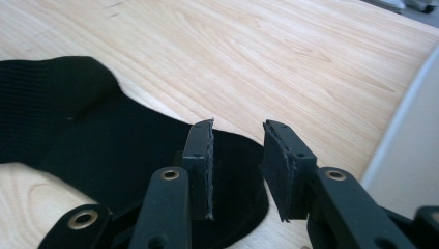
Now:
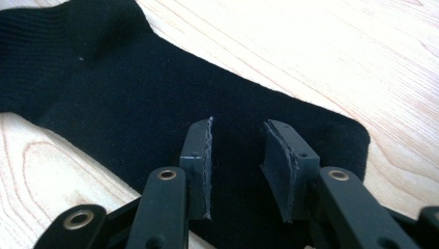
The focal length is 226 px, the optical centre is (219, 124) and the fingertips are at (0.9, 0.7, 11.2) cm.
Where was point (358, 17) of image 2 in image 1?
[283, 72]
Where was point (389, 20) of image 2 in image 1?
[306, 74]
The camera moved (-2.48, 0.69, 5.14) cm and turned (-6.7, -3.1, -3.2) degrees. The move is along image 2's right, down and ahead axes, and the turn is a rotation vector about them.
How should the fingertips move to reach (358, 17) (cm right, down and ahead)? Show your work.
Same point in image 1: (283, 72)
Lens distortion: small
Without the rotation = (283, 72) rotated by (6.7, 3.1, 3.2) degrees = (303, 46)
Parallax in x = 303 - 358 = -55 px
Pixels from centre = 303 - 219 = 84 px
Depth = (focal length * move right - pixels from centre * move ahead) / parallax = (226 * (-2.48) - 84 * 5.14) / (-55) = (-560.48 - 431.76) / (-55) = -992.24 / (-55) = 18.0 cm
Right of the camera: about 11.3 cm
Down from the camera: about -8.6 cm
From the fingertips = (right, down, depth) - fingertips = (11.3, -8.6, 18.0) - (0.9, 0.7, 11.2) = (10.4, -9.3, 6.8) cm
Between the fingers? no
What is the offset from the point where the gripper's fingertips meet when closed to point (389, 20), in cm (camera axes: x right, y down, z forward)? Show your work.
Same point in image 1: (306, 74)
Lens distortion: small
Without the rotation = (306, 74) rotated by (6.7, 3.1, 3.2) degrees = (327, 50)
Parallax in x = 327 - 389 = -62 px
Pixels from centre = 327 - 219 = 108 px
Depth = (focal length * move right - pixels from centre * move ahead) / parallax = (226 * (-2.48) - 108 * 5.14) / (-62) = (-560.48 - 555.12) / (-62) = -1115.6 / (-62) = 18.0 cm
Right of the camera: about 13.7 cm
Down from the camera: about -8.4 cm
From the fingertips = (right, down, depth) - fingertips = (13.7, -8.4, 18.0) - (0.9, 0.7, 11.2) = (12.8, -9.1, 6.8) cm
Between the fingers? no
